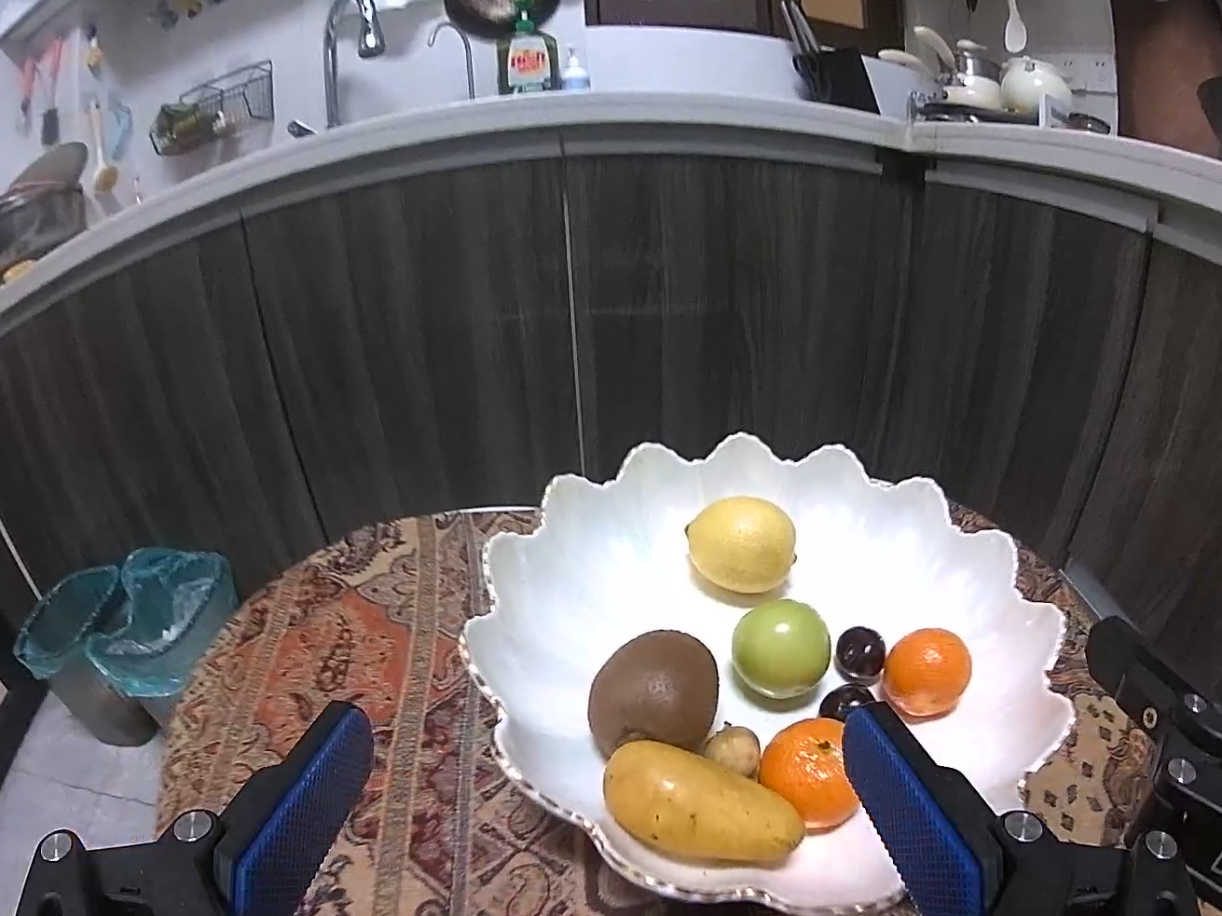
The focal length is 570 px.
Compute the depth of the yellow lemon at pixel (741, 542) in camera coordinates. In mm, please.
The camera is 299 mm from the yellow lemon at pixel (741, 542).
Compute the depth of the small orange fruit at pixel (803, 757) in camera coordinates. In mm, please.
The camera is 201 mm from the small orange fruit at pixel (803, 757).
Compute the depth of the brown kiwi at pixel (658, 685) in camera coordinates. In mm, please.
The camera is 220 mm from the brown kiwi at pixel (658, 685).
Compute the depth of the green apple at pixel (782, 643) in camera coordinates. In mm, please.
The camera is 247 mm from the green apple at pixel (782, 643).
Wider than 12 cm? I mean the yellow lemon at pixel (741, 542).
Nope
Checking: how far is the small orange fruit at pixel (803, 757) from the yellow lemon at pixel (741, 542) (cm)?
Around 12.8 cm, point to point.
